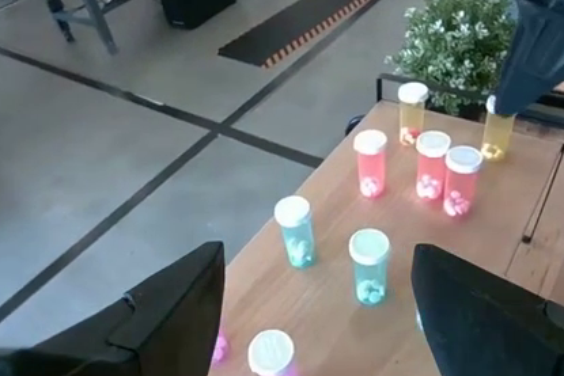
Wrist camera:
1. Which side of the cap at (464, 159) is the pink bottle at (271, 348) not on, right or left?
right
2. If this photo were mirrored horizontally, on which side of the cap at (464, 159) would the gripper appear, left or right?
right
